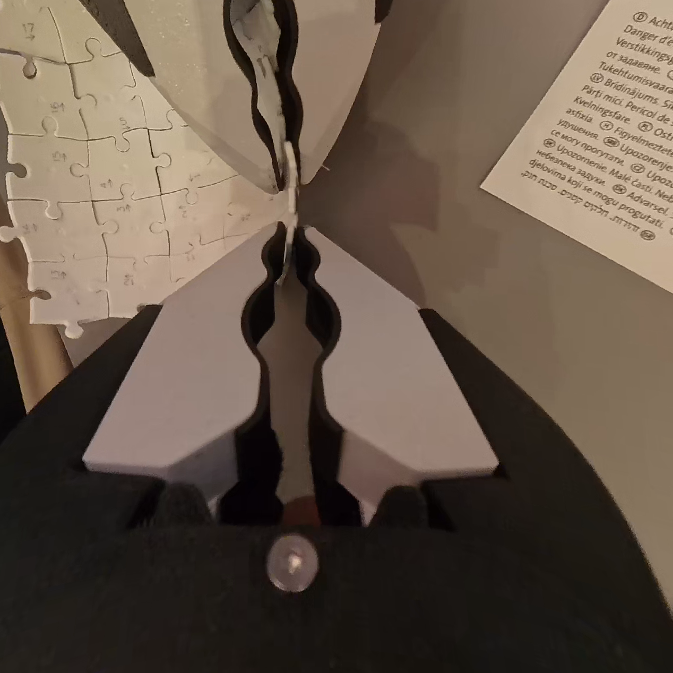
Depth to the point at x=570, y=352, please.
128 millimeters

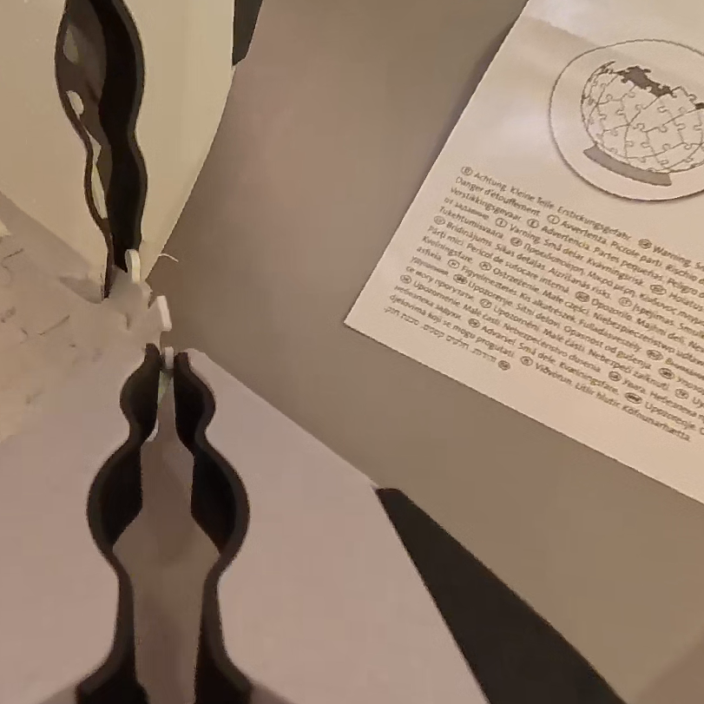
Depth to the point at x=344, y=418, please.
192 millimeters

